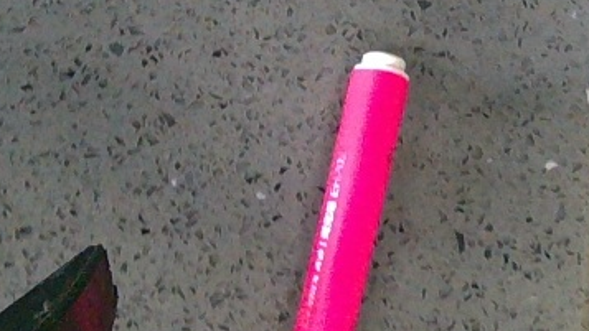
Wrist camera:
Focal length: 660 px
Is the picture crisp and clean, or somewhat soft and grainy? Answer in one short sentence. The picture is somewhat soft and grainy.
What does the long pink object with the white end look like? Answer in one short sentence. It looks like a marker pen.
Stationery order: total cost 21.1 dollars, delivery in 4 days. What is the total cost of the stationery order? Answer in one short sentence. The total cost is 21.1 dollars.
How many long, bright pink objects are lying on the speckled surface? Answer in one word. One
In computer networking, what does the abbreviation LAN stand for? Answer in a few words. Local area network
